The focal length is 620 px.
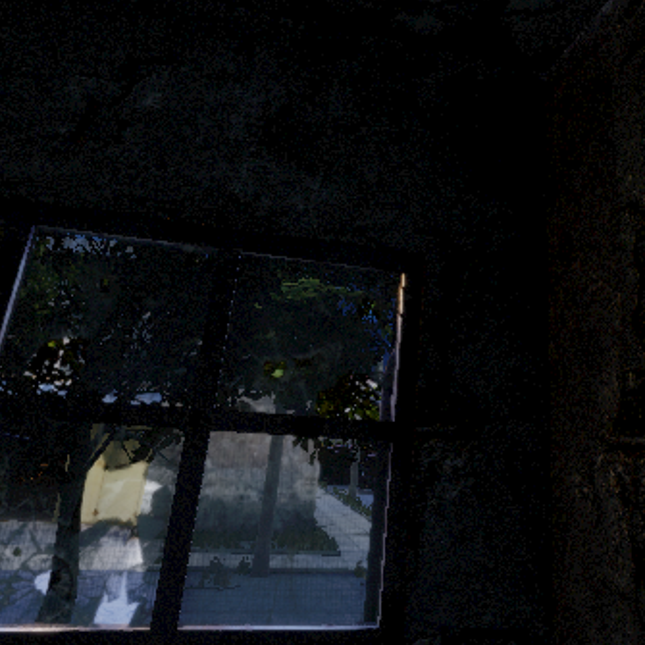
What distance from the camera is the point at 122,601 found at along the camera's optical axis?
16690 millimetres

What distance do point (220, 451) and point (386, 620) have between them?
22.7 m

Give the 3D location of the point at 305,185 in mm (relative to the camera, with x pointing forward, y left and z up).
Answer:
(4486, 110, 1024)

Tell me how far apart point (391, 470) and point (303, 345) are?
583 cm

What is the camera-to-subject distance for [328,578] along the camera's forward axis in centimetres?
1991

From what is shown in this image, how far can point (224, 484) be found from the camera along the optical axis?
1030 inches

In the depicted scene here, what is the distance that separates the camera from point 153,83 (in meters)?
4.46

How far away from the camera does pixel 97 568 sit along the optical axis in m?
20.1

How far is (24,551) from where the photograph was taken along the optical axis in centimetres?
2225

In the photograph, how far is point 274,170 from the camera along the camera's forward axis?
4.47m

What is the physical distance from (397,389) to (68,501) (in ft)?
22.8

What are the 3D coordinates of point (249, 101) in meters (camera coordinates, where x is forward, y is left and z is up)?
(4.53, 0.54, 1.68)

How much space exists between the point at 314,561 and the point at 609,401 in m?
20.2

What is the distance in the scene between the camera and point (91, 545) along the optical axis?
2364 centimetres

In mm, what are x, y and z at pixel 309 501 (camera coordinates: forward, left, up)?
(26430, 257, -6744)

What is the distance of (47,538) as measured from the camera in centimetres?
2404

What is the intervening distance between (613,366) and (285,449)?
2357 cm
